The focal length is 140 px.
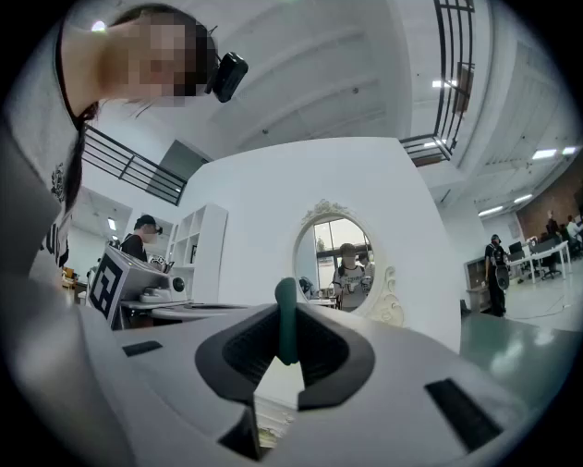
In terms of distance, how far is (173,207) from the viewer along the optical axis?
2729 millimetres

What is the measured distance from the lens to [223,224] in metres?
1.324

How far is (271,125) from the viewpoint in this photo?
3113mm

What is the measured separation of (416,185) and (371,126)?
10.146 ft

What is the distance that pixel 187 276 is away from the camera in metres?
1.139

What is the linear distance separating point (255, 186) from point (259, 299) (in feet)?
3.330

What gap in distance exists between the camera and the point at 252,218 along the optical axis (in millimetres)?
1171

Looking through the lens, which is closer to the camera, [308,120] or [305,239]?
[305,239]

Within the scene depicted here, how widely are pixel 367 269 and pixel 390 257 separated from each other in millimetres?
129

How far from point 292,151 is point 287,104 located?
2.695 meters

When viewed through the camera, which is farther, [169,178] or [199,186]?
[169,178]

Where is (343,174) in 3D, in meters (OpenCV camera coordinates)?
(0.341, -0.390, 0.842)

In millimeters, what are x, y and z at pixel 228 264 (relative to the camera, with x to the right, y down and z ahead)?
(-552, 278, 1152)

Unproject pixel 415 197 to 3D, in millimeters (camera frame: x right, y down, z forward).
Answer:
(655, -188, 578)

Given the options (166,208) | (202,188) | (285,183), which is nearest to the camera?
(285,183)

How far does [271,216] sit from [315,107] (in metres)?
3.176

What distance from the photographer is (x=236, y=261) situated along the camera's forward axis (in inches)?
43.92

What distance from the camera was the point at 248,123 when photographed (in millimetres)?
3194

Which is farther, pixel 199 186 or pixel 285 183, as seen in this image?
pixel 199 186

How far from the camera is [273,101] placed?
257.5cm

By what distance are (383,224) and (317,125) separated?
3.486 m

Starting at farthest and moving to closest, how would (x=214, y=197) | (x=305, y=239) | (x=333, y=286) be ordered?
(x=214, y=197)
(x=305, y=239)
(x=333, y=286)

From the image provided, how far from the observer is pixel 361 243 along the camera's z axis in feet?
2.268
